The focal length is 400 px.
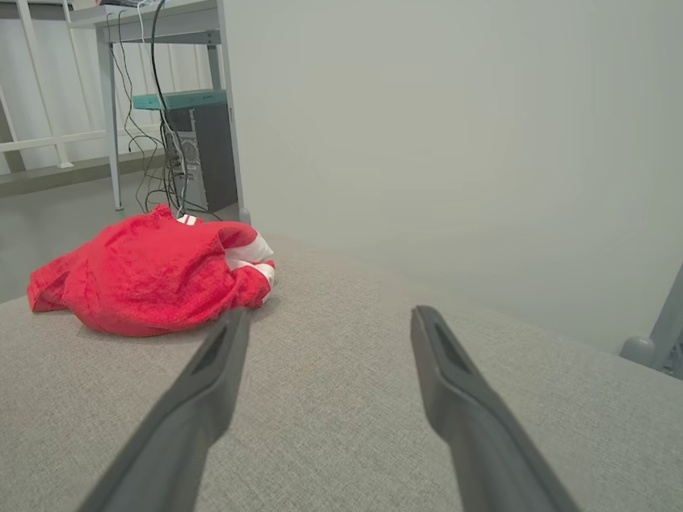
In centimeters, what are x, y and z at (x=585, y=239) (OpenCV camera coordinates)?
(34.9, -2.4, 58.5)

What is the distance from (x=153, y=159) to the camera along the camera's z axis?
2.393 metres

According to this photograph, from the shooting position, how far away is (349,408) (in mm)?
276

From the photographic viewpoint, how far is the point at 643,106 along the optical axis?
0.493 meters

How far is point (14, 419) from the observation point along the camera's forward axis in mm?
272

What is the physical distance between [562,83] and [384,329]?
42.5 cm

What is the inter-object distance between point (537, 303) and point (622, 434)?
0.414 meters

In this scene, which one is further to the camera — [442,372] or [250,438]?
[250,438]

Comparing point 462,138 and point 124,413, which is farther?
point 462,138

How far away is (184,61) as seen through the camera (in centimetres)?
232.4

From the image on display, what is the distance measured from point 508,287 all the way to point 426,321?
2.100 ft

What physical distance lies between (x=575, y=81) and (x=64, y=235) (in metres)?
1.703

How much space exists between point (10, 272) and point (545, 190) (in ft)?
5.059

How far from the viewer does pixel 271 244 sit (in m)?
0.559

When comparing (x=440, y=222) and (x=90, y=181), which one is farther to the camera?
(x=90, y=181)

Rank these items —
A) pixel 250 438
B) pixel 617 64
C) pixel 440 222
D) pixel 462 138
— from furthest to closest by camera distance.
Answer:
pixel 440 222 > pixel 462 138 > pixel 617 64 > pixel 250 438

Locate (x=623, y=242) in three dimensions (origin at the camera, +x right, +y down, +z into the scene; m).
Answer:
(0.384, -0.018, 0.557)

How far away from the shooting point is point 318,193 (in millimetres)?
888

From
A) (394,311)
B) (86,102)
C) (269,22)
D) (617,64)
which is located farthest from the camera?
(86,102)

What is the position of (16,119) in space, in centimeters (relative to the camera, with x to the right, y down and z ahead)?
(-161.8, -68.0, 189.2)

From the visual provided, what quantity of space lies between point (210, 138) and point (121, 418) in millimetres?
1583

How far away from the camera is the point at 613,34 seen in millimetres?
486

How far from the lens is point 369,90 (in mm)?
719
